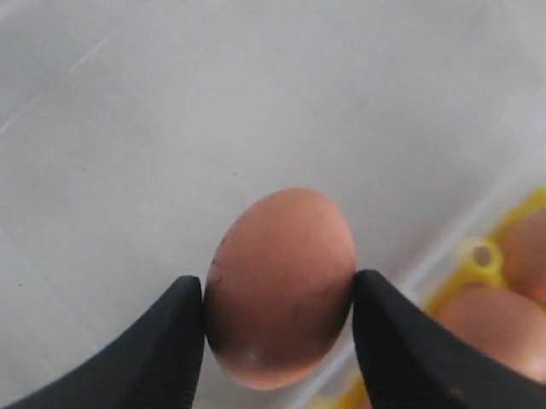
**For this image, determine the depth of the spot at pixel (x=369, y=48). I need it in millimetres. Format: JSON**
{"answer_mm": 251}

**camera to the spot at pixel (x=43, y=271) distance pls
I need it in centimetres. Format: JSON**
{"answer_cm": 23.0}

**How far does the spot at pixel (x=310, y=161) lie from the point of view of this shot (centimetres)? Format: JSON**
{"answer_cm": 23.9}

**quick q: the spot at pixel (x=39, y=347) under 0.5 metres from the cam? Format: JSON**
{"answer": true}

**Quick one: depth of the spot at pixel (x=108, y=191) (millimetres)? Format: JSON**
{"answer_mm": 240}

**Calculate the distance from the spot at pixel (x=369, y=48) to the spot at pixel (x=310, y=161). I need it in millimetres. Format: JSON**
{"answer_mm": 77}

